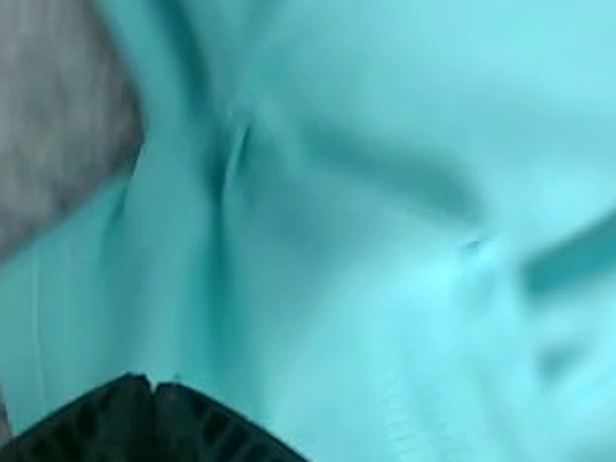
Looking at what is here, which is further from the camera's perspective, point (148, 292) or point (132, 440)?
point (148, 292)

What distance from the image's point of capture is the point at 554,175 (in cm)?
17.0

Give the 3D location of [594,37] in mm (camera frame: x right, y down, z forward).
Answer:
(54, -36, 175)

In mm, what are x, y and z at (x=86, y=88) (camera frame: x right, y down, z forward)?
(-42, -27, 171)

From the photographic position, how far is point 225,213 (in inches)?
6.41

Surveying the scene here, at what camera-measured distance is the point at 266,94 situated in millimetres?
163

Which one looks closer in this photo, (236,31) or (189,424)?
(189,424)

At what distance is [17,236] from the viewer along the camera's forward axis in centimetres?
16.6

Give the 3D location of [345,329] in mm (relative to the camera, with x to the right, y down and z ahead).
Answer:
(6, 17, 157)

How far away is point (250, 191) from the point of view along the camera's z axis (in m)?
0.163

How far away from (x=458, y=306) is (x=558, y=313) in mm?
20

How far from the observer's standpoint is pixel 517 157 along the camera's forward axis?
169 mm

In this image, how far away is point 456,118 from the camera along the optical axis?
0.167 m

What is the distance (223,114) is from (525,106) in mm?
55

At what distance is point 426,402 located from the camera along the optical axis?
6.37 inches

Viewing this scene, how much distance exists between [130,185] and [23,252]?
23mm

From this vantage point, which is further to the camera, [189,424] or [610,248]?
[610,248]

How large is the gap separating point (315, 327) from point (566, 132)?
60mm

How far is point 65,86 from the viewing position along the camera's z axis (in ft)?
0.560
